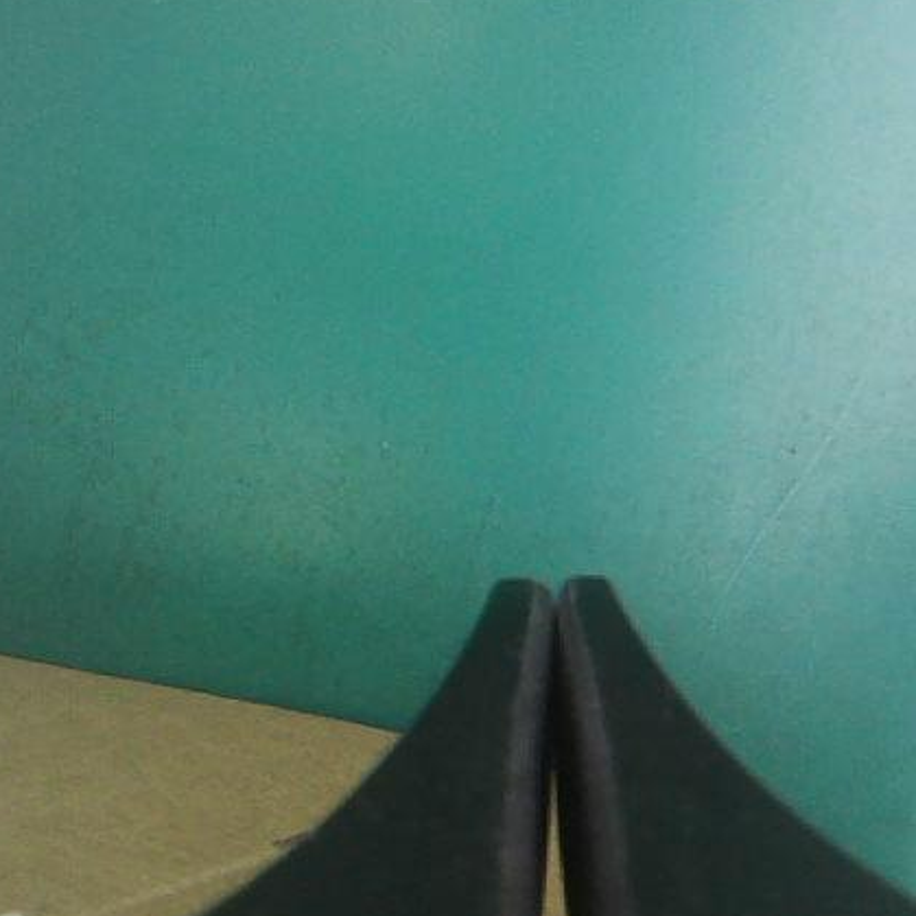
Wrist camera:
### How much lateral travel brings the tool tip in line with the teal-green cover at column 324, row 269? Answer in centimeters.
left: 7

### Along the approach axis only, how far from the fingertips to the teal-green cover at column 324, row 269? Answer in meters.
0.23

